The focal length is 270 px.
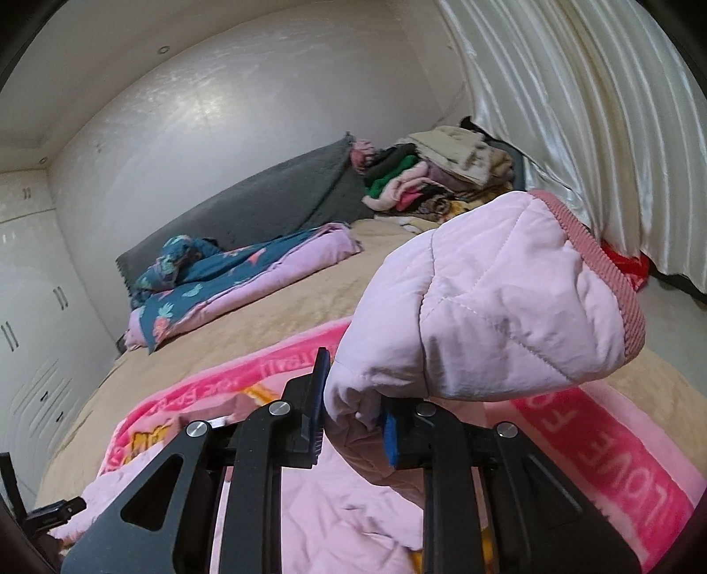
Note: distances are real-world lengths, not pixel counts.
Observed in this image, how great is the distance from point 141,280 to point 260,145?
1309 millimetres

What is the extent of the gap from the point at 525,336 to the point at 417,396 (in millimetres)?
39

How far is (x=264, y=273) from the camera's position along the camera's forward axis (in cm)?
118.4

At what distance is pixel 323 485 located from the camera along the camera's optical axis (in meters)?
0.248

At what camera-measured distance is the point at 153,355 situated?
1.069 metres

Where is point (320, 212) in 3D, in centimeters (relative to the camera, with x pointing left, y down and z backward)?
(22.2, -53.5, -183.2)

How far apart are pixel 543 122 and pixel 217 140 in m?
2.250

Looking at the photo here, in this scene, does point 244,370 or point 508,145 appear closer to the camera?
point 244,370

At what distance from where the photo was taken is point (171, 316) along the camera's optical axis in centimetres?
110.6

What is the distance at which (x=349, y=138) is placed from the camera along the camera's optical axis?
70.54 inches

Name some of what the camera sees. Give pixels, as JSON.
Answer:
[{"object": "ribbed cuff", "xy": [596, 264]}, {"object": "shiny cream curtain", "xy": [574, 88]}]

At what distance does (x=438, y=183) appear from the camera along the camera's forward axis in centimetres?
139.5

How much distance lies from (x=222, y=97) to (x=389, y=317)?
2431 millimetres

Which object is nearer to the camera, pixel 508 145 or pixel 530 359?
pixel 530 359

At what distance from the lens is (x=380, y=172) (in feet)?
4.977

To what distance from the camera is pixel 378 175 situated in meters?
1.527

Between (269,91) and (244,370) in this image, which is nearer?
(244,370)

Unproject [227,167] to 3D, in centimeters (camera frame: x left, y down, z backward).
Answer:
(96.9, -95.5, -180.6)
